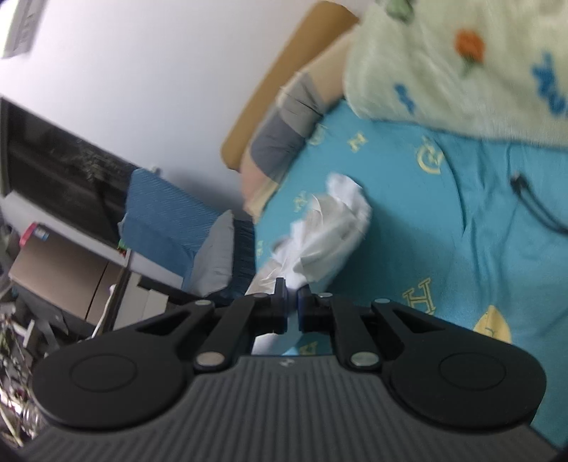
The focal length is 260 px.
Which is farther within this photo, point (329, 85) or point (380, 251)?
point (329, 85)

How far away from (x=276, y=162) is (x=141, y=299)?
0.643m

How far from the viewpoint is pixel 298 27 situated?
855mm

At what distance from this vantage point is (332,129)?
2.114 feet

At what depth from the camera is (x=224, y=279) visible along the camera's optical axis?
0.940 m

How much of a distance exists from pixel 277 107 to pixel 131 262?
5.414 feet

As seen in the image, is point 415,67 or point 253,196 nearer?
point 415,67

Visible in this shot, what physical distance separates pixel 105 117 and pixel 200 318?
145.2cm

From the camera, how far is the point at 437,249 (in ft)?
0.901

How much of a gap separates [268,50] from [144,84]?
59.4cm

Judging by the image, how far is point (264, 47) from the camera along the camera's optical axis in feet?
3.031

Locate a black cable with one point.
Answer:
(536, 206)

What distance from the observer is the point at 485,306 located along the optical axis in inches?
7.60

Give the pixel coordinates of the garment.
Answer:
(330, 227)

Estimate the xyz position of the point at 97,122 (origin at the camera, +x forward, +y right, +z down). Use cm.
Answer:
(105.1, -101.1, -52.7)

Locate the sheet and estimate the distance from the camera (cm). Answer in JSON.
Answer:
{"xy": [426, 231], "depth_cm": 30.1}

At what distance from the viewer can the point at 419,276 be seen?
280mm

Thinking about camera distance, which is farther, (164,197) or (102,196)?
(102,196)

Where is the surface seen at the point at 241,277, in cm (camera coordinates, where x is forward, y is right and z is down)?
(106.5, -19.8, 22.7)

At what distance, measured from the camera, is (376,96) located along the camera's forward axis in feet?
1.245
